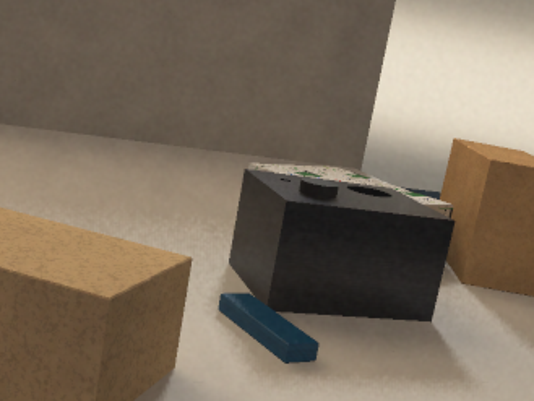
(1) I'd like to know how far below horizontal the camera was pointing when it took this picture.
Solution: approx. 11°
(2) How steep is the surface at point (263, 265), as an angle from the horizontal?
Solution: approx. 90°
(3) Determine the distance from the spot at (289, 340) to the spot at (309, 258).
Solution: approx. 9.5 centimeters
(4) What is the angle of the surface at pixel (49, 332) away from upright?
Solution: approx. 0°
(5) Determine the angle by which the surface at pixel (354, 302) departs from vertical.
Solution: approx. 0°
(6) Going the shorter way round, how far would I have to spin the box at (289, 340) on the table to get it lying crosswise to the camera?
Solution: approx. 59°
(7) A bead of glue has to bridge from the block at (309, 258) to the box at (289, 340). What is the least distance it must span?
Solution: approx. 1.4 centimeters
